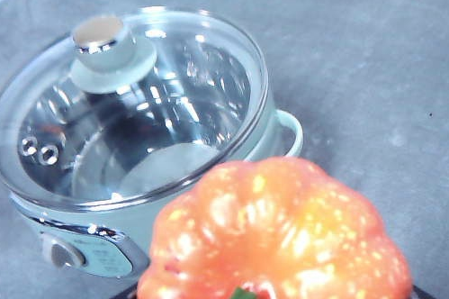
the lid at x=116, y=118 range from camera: 45.0 cm
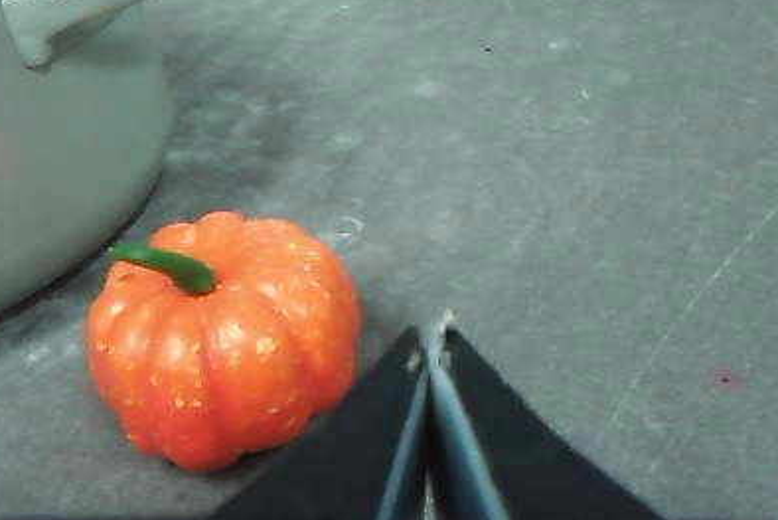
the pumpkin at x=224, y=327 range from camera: 25.1 cm
